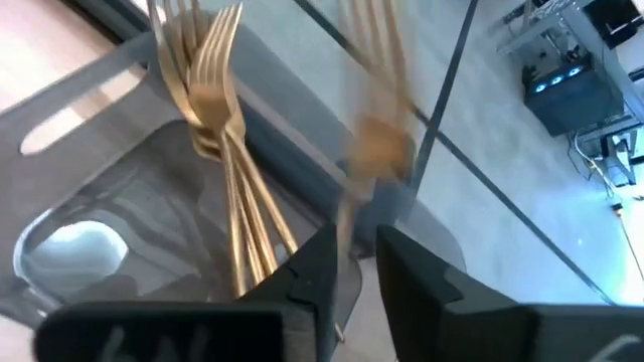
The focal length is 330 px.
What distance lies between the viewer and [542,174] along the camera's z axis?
2.351 metres

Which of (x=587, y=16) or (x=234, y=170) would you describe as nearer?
(x=234, y=170)

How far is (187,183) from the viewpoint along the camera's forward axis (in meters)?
0.196

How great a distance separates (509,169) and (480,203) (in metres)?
0.492

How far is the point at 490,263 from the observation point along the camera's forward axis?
1.694 meters

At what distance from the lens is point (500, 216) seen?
1884mm

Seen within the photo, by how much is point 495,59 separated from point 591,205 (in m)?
1.427

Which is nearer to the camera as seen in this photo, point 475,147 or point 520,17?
point 475,147

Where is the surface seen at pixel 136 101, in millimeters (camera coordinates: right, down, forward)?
(-114, -49, 195)

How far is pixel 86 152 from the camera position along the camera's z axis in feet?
0.567

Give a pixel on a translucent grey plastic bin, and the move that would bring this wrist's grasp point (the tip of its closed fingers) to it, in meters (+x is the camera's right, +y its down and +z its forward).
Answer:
(91, 151), offset (-0.137, -0.035, 0.065)

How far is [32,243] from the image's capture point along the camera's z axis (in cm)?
15.0

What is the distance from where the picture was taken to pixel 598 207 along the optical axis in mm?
2701

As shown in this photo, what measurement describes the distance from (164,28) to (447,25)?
2549 mm

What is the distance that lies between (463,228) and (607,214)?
2.017m

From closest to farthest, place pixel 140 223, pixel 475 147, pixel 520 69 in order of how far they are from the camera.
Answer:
1. pixel 140 223
2. pixel 475 147
3. pixel 520 69

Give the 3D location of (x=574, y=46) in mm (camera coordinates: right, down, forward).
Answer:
(1981, -1085, 2585)

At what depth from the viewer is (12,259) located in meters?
0.145
